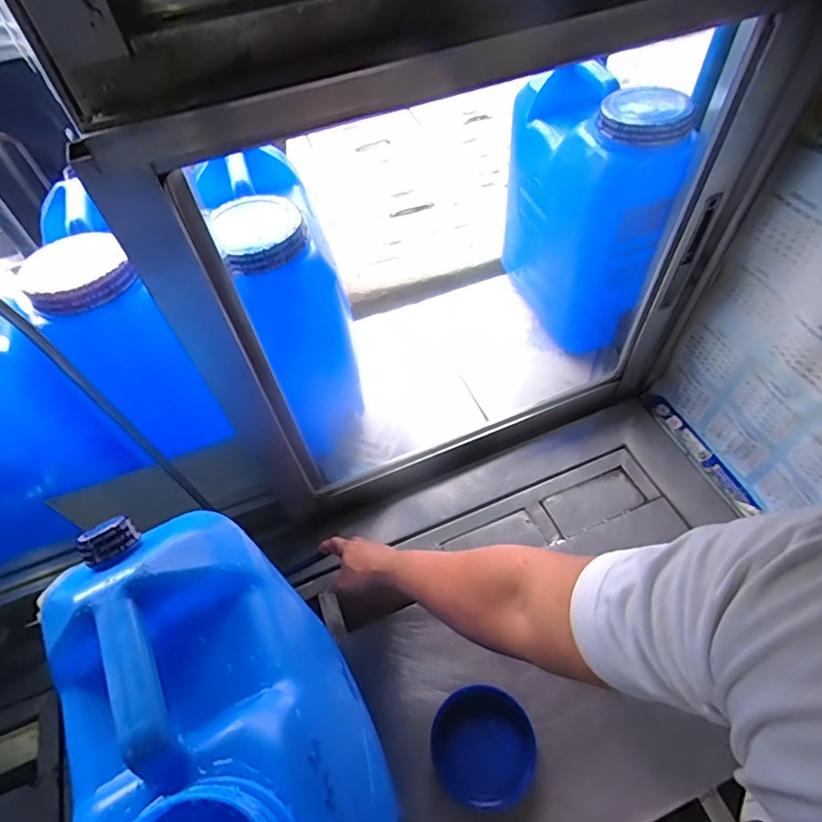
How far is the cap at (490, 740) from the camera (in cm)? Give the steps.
Edge pixels: (483, 684), (483, 810)
True size ≈ 15.6 cm
Size in pixels = 810 − 684 = 126 px
Focal length ≈ 520 px
Distance from the camera = focal length × true size / size in pixels = 520 × 15.6 / 126 = 64.4 cm
